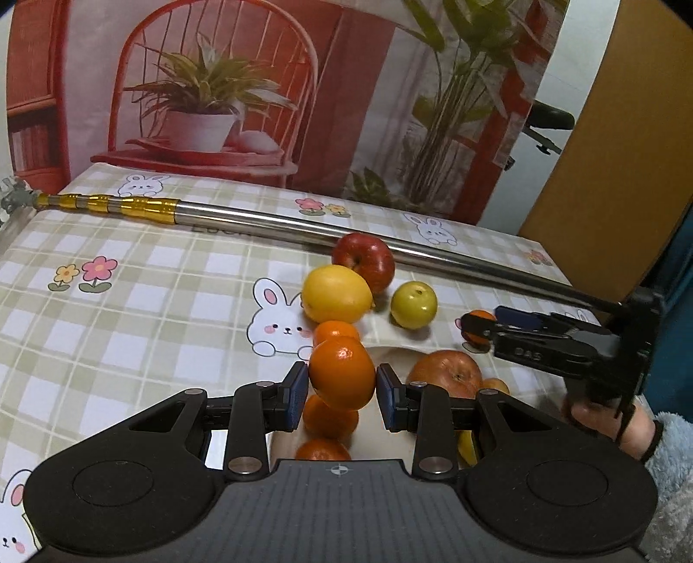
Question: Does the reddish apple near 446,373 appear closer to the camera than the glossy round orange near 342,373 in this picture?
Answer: Nope

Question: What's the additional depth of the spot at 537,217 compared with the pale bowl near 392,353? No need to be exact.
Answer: About 36 cm

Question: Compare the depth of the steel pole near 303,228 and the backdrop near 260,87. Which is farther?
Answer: The backdrop

